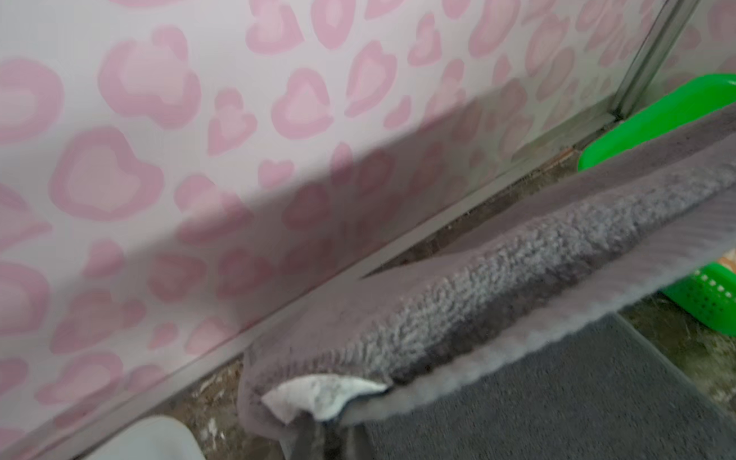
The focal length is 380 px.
Operator: From the camera, how far is the point at (176, 126) (mm)? Roughly is fine.
Robot: 257
Operator: What's the z-distance of the point at (618, 141) from the camera (mm)? Roughly is fine.
Robot: 512
Operator: Is the point at (132, 185) in excess of 600 mm from the lens?
Robot: No
